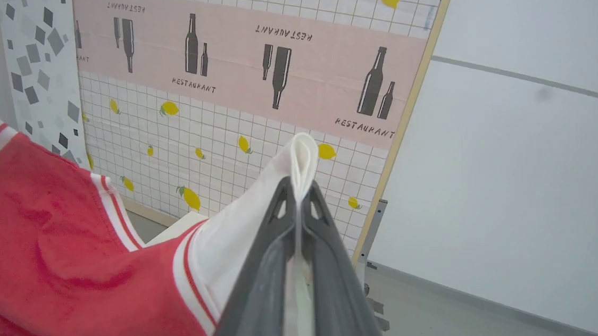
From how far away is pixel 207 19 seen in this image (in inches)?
30.54

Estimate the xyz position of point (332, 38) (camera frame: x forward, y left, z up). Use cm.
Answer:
(70.1, -9.2, 34.7)

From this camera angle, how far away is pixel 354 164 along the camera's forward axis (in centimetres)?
80.2

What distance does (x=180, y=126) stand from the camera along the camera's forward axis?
94.2cm

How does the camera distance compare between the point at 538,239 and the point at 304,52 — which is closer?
the point at 304,52

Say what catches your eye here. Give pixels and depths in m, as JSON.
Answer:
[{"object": "white wall", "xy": [523, 155], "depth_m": 0.819}]

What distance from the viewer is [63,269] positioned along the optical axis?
0.189m

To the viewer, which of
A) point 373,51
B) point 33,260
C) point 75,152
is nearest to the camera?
point 33,260

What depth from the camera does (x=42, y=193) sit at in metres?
0.217

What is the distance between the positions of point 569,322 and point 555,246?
1.138ft

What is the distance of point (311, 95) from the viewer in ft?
2.527

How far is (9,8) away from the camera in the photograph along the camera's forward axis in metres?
0.988

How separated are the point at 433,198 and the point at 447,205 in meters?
0.049

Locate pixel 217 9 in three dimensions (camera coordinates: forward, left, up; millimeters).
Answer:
(757, 239, 471)

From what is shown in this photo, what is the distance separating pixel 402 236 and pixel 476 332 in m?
0.417

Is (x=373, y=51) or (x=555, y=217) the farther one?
(x=555, y=217)

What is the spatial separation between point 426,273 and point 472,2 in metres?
0.937

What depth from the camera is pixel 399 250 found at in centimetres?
105.3
